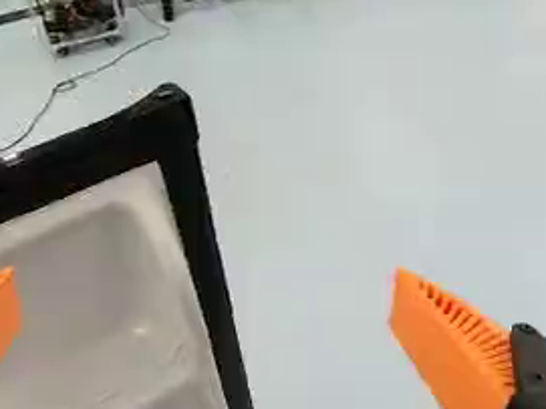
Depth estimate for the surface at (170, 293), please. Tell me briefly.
0.30 metres from the camera.
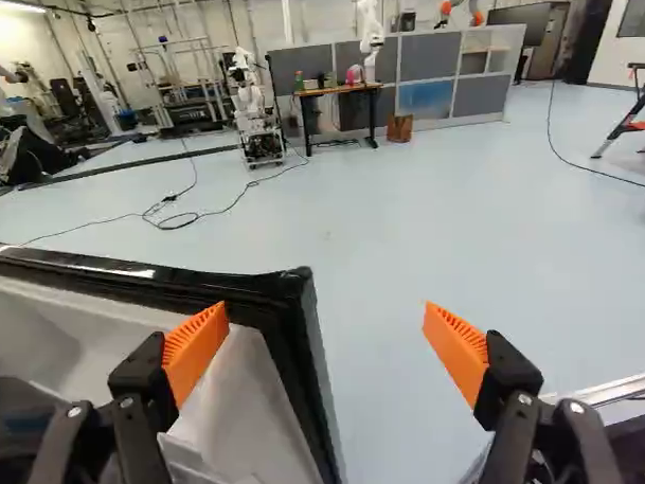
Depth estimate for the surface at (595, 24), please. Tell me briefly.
5.65 metres from the camera.
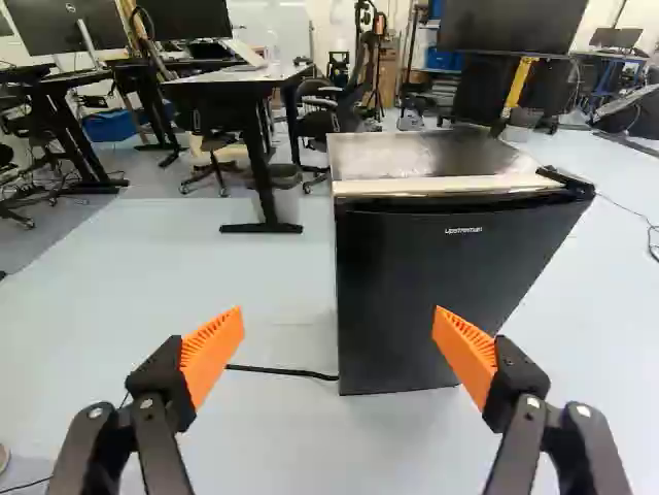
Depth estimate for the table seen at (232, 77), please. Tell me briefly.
1.14 metres from the camera.
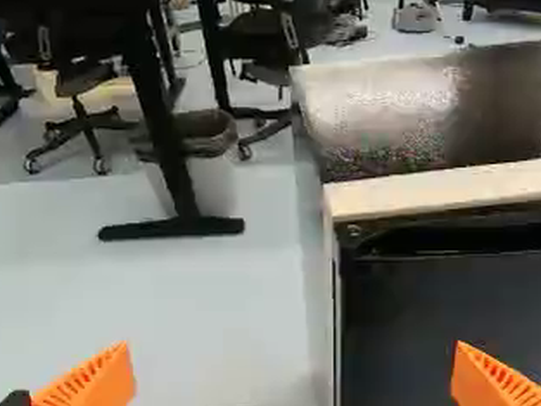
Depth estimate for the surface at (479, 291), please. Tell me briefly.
0.33 metres from the camera.
